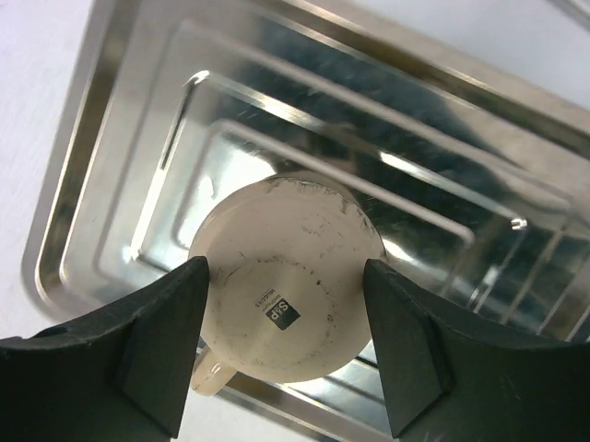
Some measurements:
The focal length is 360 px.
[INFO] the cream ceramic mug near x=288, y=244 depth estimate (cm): 14
